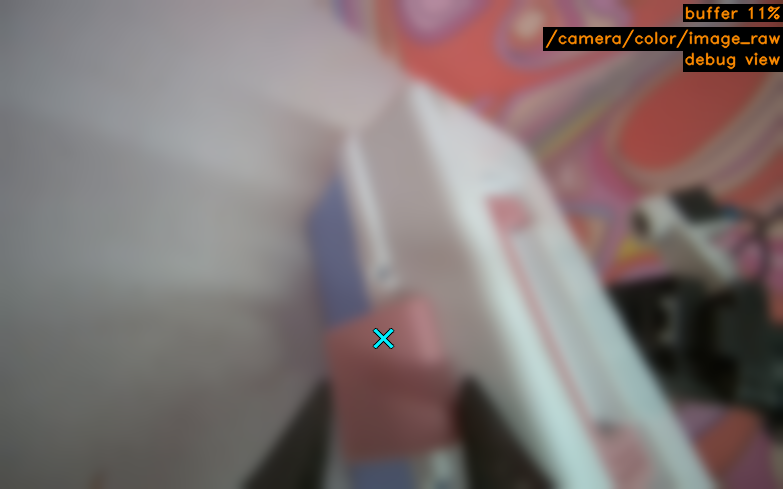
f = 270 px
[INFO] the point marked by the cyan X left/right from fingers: 0.3 centimeters to the left
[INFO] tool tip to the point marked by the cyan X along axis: 1.3 centimeters
